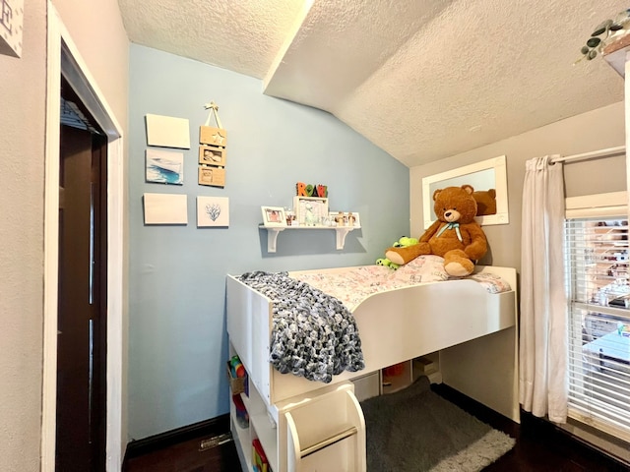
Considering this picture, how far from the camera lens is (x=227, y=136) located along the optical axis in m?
1.73

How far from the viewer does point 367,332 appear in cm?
107

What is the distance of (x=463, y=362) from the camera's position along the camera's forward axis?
6.78 feet

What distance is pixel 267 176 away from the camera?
1846mm

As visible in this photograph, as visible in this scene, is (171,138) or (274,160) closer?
(171,138)

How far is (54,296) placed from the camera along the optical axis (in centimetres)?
63

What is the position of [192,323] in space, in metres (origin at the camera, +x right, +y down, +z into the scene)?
(-0.79, 0.56, 1.63)

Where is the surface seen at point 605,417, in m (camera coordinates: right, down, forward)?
(1.62, 1.01, 1.40)

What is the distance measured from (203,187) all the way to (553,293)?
2.29 m

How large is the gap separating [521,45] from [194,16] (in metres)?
1.69

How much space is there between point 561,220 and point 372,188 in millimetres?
1282

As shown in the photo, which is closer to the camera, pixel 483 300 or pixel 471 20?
pixel 471 20

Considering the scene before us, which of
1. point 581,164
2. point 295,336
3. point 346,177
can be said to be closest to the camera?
point 295,336

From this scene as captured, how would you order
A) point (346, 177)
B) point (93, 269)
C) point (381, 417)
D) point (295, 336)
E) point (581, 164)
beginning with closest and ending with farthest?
point (295, 336)
point (93, 269)
point (581, 164)
point (381, 417)
point (346, 177)

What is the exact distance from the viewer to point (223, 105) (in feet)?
5.67

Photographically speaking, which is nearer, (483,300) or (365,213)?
(483,300)

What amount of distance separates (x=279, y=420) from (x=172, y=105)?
181 cm

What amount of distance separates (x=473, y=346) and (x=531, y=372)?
16.0 inches

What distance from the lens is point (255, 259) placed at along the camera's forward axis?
1807mm

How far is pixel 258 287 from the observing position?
1304 mm

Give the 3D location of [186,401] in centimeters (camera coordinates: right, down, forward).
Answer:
(-82, 106, 160)

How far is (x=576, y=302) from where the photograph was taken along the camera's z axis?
1527 millimetres

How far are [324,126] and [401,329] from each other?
5.45 ft
